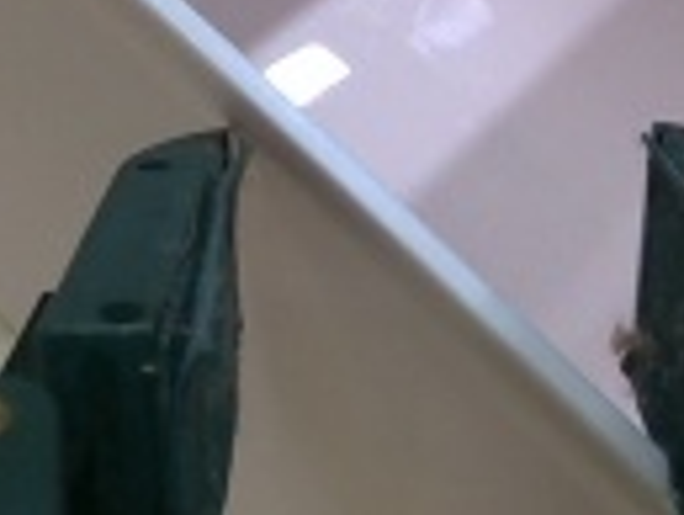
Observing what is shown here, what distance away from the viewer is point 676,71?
0.27m

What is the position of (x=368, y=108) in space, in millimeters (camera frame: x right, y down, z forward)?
(6, -32, 247)

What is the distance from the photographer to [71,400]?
0.07 m

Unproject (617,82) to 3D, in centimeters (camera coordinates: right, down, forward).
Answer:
(6.4, -4.1, 26.6)

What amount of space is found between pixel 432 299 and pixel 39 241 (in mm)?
98

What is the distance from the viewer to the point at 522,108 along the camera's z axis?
257mm

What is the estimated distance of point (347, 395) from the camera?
0.12m

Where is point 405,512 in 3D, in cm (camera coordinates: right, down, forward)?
(0.7, 2.7, 12.9)

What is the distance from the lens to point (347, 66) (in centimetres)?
25.0

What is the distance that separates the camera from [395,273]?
93 mm

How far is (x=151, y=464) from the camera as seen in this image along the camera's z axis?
7.2 centimetres

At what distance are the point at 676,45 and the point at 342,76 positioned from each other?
86mm

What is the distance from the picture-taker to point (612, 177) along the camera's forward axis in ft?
0.83

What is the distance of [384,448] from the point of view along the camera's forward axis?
0.391 ft

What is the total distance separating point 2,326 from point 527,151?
116 millimetres
